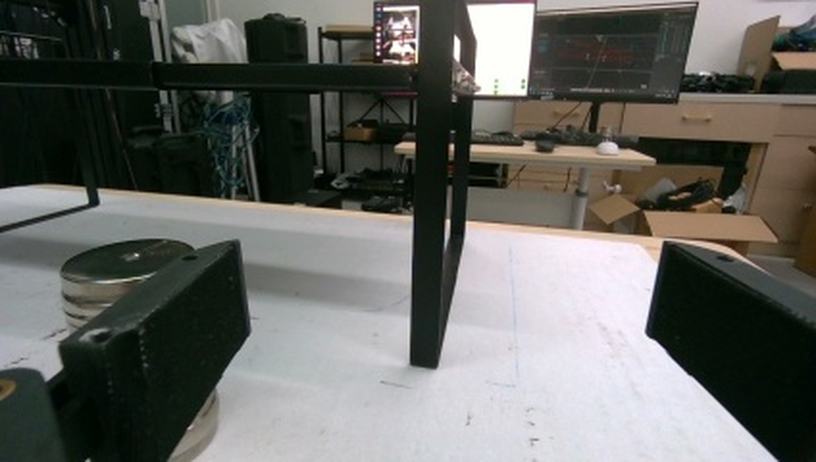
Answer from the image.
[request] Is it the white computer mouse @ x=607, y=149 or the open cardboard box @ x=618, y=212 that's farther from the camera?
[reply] the open cardboard box
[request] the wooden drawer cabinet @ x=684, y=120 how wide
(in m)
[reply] 0.182 metres
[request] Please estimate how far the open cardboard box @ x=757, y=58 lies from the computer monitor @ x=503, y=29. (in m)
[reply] 1.678 metres
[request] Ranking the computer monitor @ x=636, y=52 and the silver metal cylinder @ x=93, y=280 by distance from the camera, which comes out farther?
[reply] the computer monitor
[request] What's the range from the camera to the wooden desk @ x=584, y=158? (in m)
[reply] 1.245 metres
